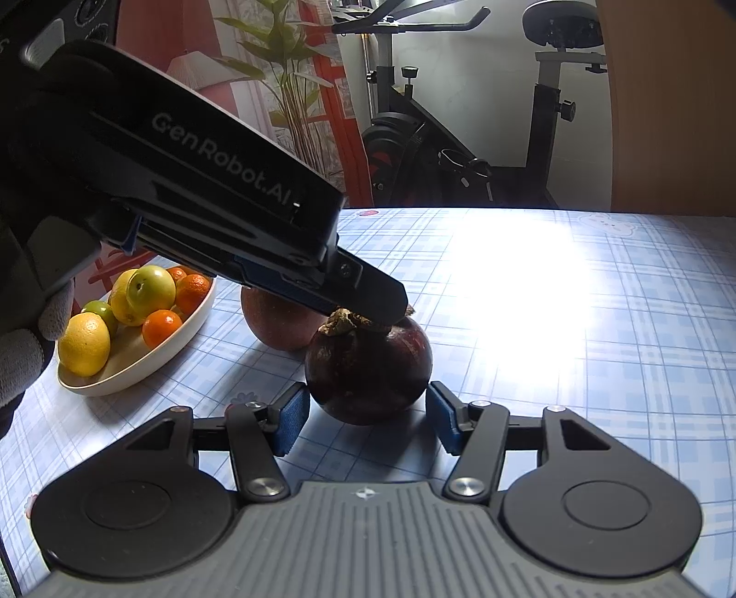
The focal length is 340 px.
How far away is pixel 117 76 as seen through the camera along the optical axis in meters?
0.040

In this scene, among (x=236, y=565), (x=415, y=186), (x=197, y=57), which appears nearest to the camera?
(x=236, y=565)

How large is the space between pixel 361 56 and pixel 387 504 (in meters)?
1.608

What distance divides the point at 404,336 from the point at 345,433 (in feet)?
0.226

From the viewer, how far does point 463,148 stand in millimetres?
903

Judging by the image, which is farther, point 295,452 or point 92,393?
point 92,393

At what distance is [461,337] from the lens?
0.203m

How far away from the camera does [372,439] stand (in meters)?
0.159

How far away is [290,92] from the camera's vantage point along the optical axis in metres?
0.877

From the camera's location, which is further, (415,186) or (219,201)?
(415,186)

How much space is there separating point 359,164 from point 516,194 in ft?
1.756

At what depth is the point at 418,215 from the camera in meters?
0.390

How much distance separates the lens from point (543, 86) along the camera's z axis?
612mm

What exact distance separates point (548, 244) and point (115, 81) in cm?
31.1

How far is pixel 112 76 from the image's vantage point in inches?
1.57

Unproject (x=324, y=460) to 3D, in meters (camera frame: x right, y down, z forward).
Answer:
(-0.020, 0.075, 0.153)

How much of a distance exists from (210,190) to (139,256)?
943mm

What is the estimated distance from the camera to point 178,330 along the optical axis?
23.0 centimetres

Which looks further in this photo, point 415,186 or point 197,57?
point 415,186

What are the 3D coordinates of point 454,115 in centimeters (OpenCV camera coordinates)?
(33.7, -72.3, 114.4)

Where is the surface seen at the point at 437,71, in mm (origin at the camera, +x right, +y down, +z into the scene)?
(275, -893, 1081)

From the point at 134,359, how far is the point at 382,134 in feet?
3.552

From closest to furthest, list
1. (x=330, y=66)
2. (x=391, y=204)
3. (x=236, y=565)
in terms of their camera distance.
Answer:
(x=236, y=565)
(x=330, y=66)
(x=391, y=204)
